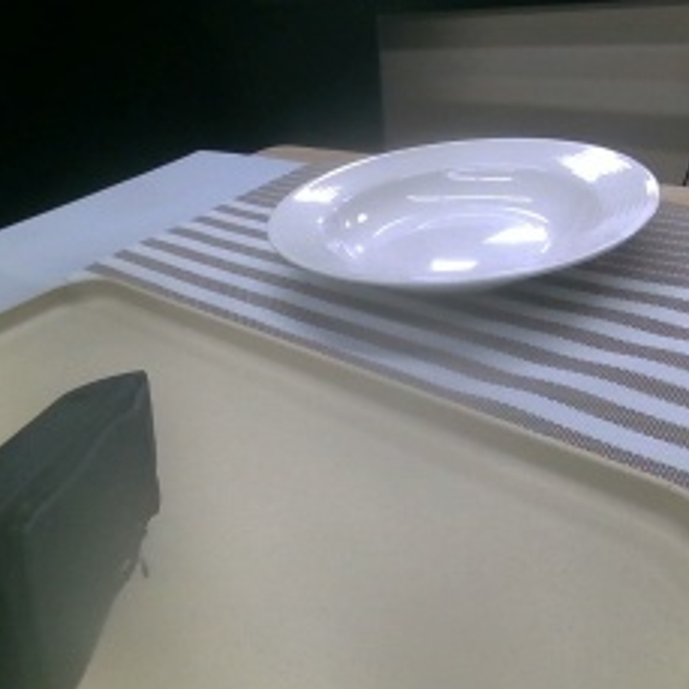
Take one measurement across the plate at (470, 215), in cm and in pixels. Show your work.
Real size ≈ 20.2 cm
Edge pixels: (269, 233), (658, 198)
Apparent size = √((658 - 269)² + (233 - 198)²) = 391 px
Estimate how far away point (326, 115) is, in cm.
128.2
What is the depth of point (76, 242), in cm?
48.9
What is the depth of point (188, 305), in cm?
34.3
